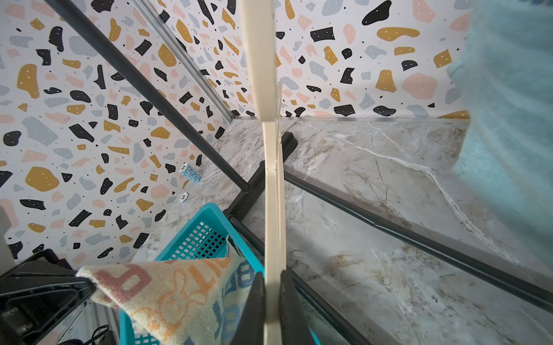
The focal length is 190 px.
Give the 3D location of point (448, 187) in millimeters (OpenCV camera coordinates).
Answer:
(292, 25, 321)

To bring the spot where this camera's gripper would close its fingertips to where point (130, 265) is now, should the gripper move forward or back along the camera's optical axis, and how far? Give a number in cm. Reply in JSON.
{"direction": "forward", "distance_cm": 13.1}

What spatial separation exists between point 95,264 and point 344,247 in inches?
30.76

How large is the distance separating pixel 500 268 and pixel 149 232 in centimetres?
90.7

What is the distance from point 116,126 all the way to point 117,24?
28.2cm

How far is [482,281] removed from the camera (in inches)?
9.67

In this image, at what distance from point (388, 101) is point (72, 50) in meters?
0.83

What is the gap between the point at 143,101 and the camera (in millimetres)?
655

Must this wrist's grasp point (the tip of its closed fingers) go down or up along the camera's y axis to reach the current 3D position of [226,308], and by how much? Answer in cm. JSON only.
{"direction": "down", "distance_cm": 14.7}

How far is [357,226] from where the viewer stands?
35.3 centimetres

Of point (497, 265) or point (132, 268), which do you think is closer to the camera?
point (132, 268)

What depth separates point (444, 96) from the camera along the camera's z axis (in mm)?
381

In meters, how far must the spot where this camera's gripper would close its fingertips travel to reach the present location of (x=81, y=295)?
0.23

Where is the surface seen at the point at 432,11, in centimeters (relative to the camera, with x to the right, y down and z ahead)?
(25.1, -23.3, 30.1)

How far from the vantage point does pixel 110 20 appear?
1.849 feet

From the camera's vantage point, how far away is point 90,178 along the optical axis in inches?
23.33

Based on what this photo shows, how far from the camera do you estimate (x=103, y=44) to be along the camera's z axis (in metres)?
0.26

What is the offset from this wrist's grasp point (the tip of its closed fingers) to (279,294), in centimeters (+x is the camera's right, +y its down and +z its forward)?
(0.2, -0.2, -1.4)

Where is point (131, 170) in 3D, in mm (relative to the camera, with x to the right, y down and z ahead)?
(-485, -3, 664)

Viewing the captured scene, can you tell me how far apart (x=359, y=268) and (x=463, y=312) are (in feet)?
0.40

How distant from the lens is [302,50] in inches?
18.32

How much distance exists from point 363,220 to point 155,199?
2.360 feet

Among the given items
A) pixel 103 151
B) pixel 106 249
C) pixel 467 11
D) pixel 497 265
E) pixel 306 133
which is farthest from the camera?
pixel 106 249

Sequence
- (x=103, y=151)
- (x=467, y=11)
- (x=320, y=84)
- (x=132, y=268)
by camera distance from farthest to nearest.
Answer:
(x=103, y=151) > (x=320, y=84) > (x=467, y=11) > (x=132, y=268)

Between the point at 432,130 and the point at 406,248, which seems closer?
the point at 406,248

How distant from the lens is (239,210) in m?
0.48
